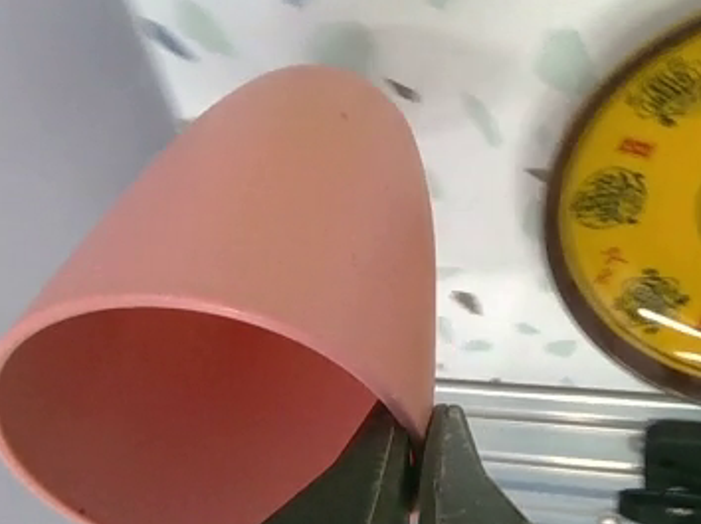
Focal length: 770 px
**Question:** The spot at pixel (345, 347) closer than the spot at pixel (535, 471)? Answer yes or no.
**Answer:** Yes

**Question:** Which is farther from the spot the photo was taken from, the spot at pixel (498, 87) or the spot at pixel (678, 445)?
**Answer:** spot at pixel (678, 445)

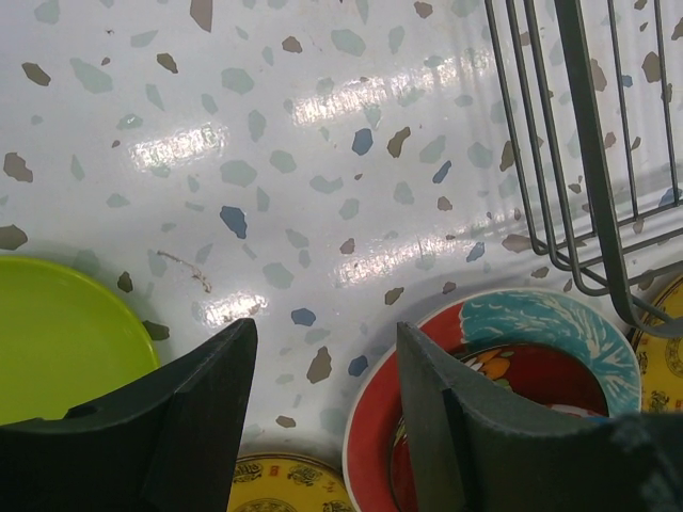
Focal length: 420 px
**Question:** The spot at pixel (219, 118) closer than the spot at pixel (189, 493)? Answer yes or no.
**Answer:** No

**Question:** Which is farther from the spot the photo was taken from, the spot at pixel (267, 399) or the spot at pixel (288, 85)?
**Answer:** spot at pixel (267, 399)

